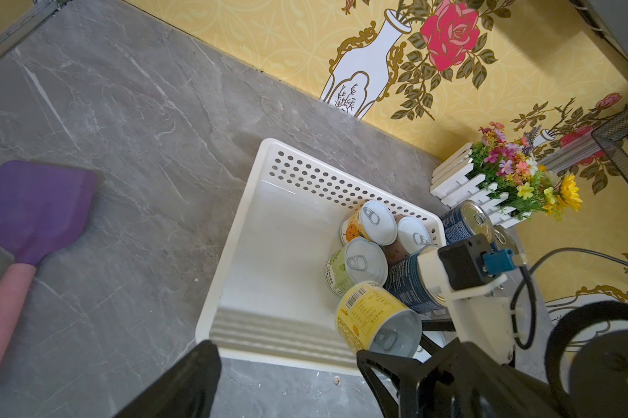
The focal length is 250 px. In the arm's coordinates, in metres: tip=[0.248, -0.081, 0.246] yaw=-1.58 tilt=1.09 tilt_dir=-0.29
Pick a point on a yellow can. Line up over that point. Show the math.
Yellow can: at (379, 325)
Going straight down, the gripper lands at: (230, 369)
Gap right in the picture: about 0.115 m
Gap up in the picture: about 0.033 m
Picture right, in the arm's axes = (cos(yaw), sin(yaw)) = (cos(-1.58), sin(-1.58)) = (-0.009, -1.000)
Picture up, in the arm's axes = (-sin(yaw), cos(yaw)) = (1.000, -0.009)
Move = gap right * picture right + gap up * picture up = 0.115 * (-0.009, -1.000) + 0.033 * (1.000, -0.009) = (0.032, -0.115) m
Goal = tip + move = (0.248, -0.081) + (0.032, -0.115) = (0.280, -0.196) m
Length of the move = sqrt(0.032^2 + (-0.115)^2) = 0.119 m
Lined up before the move (within 0.02 m)? 0.119 >= 0.02, so no
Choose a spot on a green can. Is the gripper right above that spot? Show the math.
Green can: at (359, 262)
Going straight down, the gripper lands at: (230, 369)
Gap right in the picture: about 0.143 m
Gap up in the picture: about 0.124 m
Picture right, in the arm's axes = (cos(yaw), sin(yaw)) = (cos(-1.58), sin(-1.58)) = (-0.009, -1.000)
Picture up, in the arm's axes = (-sin(yaw), cos(yaw)) = (1.000, -0.009)
Move = gap right * picture right + gap up * picture up = 0.143 * (-0.009, -1.000) + 0.124 * (1.000, -0.009) = (0.123, -0.144) m
Goal = tip + move = (0.248, -0.081) + (0.123, -0.144) = (0.371, -0.225) m
Length of the move = sqrt(0.123^2 + (-0.144)^2) = 0.189 m
Lined up (within 0.02 m)? 0.189 >= 0.02, so no
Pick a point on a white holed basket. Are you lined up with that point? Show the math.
White holed basket: at (268, 316)
Going straight down, the gripper lands at: (230, 369)
Gap right in the picture: about 0.034 m
Gap up in the picture: about 0.056 m
Picture right, in the arm's axes = (cos(yaw), sin(yaw)) = (cos(-1.58), sin(-1.58)) = (-0.009, -1.000)
Picture up, in the arm's axes = (-sin(yaw), cos(yaw)) = (1.000, -0.009)
Move = gap right * picture right + gap up * picture up = 0.034 * (-0.009, -1.000) + 0.056 * (1.000, -0.009) = (0.056, -0.035) m
Goal = tip + move = (0.248, -0.081) + (0.056, -0.035) = (0.304, -0.116) m
Length of the move = sqrt(0.056^2 + (-0.035)^2) = 0.066 m
Lined up (within 0.02 m)? 0.066 >= 0.02, so no
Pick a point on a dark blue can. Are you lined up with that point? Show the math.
Dark blue can: at (403, 284)
Going straight down, the gripper lands at: (230, 369)
Gap right in the picture: about 0.206 m
Gap up in the picture: about 0.100 m
Picture right, in the arm's axes = (cos(yaw), sin(yaw)) = (cos(-1.58), sin(-1.58)) = (-0.009, -1.000)
Picture up, in the arm's axes = (-sin(yaw), cos(yaw)) = (1.000, -0.009)
Move = gap right * picture right + gap up * picture up = 0.206 * (-0.009, -1.000) + 0.100 * (1.000, -0.009) = (0.098, -0.207) m
Goal = tip + move = (0.248, -0.081) + (0.098, -0.207) = (0.346, -0.288) m
Length of the move = sqrt(0.098^2 + (-0.207)^2) = 0.229 m
Lined up (within 0.02 m)? 0.229 >= 0.02, so no
